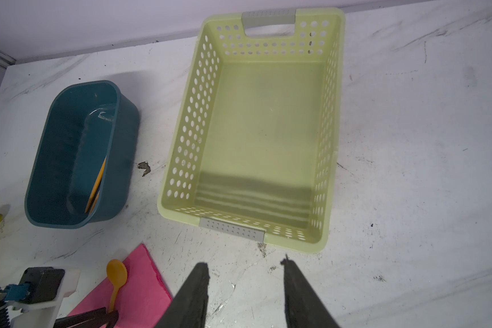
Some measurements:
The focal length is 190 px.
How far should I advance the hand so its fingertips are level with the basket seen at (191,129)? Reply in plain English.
Approximately 22.9 centimetres.

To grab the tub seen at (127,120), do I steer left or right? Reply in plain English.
Looks like left.

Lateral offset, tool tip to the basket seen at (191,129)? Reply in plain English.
Looks like 7.7 centimetres to the left.

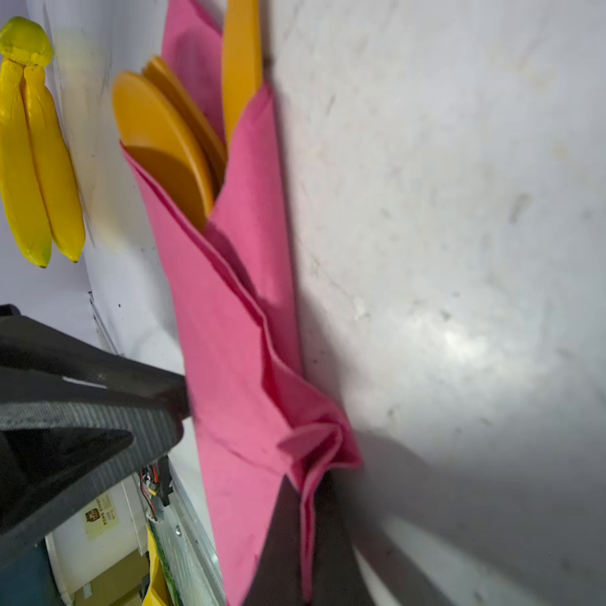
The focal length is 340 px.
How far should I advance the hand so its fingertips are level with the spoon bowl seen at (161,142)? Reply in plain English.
Approximately 4.2 centimetres.

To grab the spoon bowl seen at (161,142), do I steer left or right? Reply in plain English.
Looks like left.

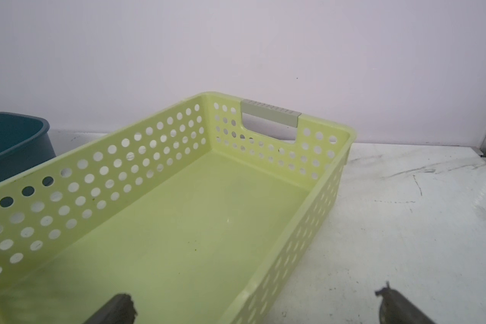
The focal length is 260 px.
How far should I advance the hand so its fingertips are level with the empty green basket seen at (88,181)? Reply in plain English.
Approximately 15.8 centimetres.

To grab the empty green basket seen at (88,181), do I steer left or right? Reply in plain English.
Looks like left.

